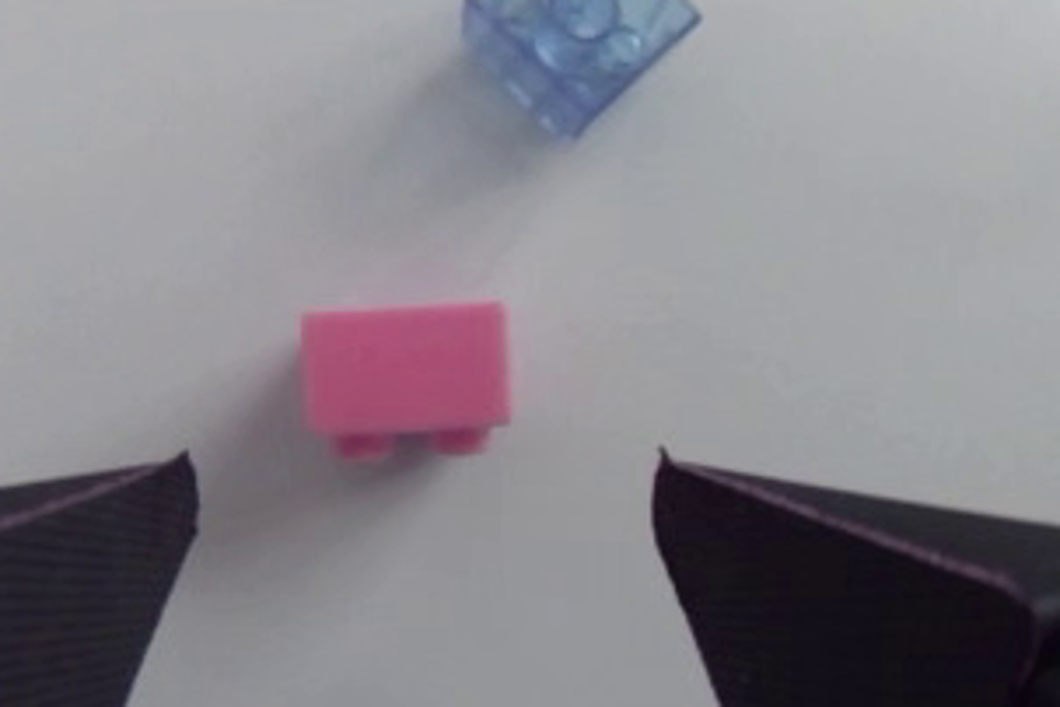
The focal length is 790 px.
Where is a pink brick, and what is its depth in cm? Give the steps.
Position in the image: (407, 369)
Edge pixels: (303, 383), (509, 374)
Size in pixels = √((509 − 303)² + (383 − 374)²) = 206 px
Actual size ≈ 3.1 cm
Distance = focal length × actual size ÷ size in pixels = 790 × 3.1 ÷ 206 = 11.9 cm
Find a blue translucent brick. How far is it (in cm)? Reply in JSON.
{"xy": [578, 19], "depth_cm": 13.5}
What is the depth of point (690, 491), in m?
0.101
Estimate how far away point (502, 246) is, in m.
0.152
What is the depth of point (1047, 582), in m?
0.041
